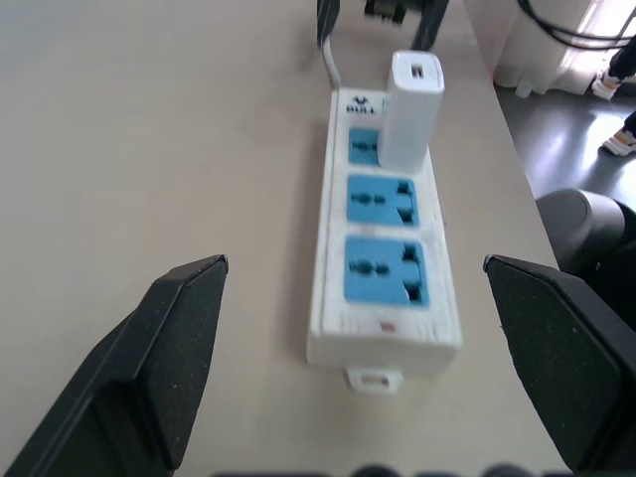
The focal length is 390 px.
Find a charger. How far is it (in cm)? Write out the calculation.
Location: (413, 110)
Opposite edges: (403, 170), (421, 51)
Apparent size = √((421 − 403)² + (170 − 51)²) = 120 px
Real size ≈ 5.5 cm
Depth = focal length × real size / apparent size = 390 × 5.5 / 120 = 17.9 cm
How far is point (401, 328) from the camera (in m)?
0.135
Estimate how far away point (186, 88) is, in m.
0.289
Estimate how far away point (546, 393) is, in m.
0.076
